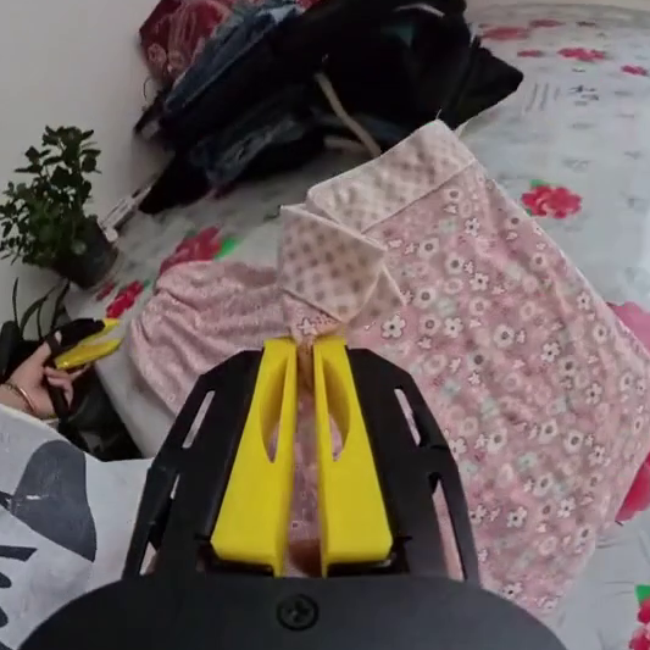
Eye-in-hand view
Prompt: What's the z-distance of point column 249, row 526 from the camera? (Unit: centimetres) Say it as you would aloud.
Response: Six centimetres.

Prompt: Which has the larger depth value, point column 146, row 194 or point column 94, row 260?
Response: Point column 146, row 194.

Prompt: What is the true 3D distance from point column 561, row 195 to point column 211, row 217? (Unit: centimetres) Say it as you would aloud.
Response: Seventy-seven centimetres.

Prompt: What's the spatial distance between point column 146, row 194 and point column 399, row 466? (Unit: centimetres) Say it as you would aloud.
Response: One hundred thirty-three centimetres.

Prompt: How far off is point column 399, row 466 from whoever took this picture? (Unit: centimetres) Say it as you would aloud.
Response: Seven centimetres.

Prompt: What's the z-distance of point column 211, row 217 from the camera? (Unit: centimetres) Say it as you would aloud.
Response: Eighty-four centimetres.

